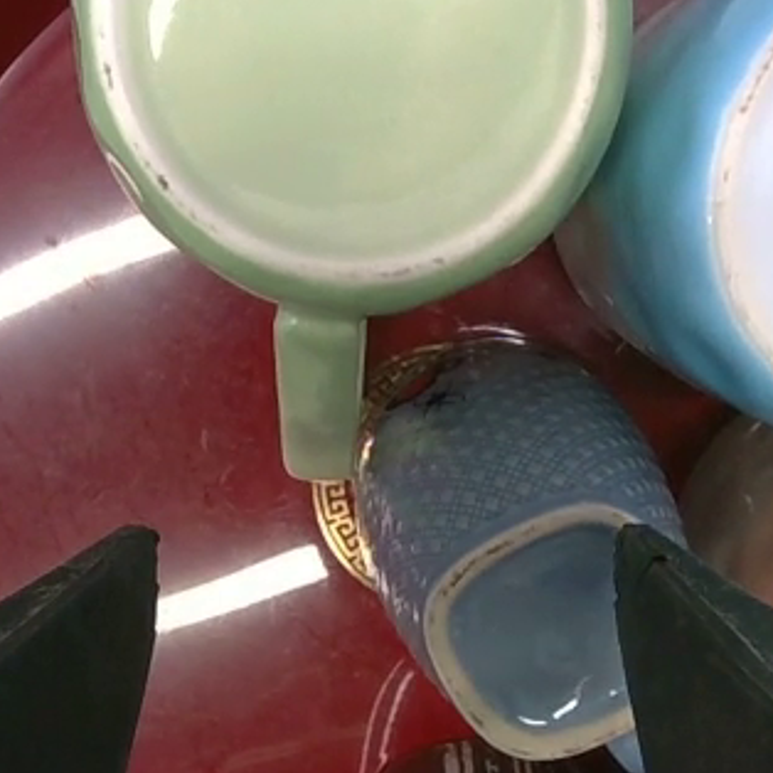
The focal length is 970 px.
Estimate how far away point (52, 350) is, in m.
0.23
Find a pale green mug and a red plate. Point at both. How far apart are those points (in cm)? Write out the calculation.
Pale green mug: at (353, 35), depth ≈ 13.1 cm
Red plate: at (57, 382), depth ≈ 23.1 cm
Difference across the image ≈ 8.9 cm
Depth difference = 23.1 - 13.1 = 10.0 cm
Total distance = √(difference across the image² + depth difference²) = √(8.9² + 10.0²) = 13.4 cm
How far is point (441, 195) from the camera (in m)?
0.14
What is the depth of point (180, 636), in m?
0.25
